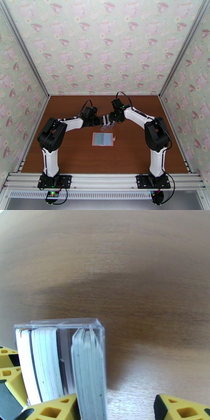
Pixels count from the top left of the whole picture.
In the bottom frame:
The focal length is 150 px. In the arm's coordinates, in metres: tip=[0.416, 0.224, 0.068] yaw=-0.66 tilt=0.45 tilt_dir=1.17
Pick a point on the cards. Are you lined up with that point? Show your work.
Cards: pixel (88, 369)
Going straight down, the gripper lands at: (132, 369)
Error right in the picture ≈ -0.016 m
Error up in the picture ≈ 0.028 m
Picture right, in the arm's axes = (cos(yaw), sin(yaw)) = (cos(-0.66), sin(-0.66)) = (0.790, -0.613)
Picture up, in the arm's axes = (-sin(yaw), cos(yaw)) = (0.613, 0.790)
Move = error right × picture right + error up × picture up = -0.016 × (0.790, -0.613) + 0.028 × (0.613, 0.790) = (0.005, 0.032) m
Goal = tip + move = (0.416, 0.224) + (0.005, 0.032) = (0.421, 0.256) m
Distance to move = √(0.005² + 0.032²) = 0.032 m
Lined up (within 0.02 m)? 0.032 ≥ 0.02, so no
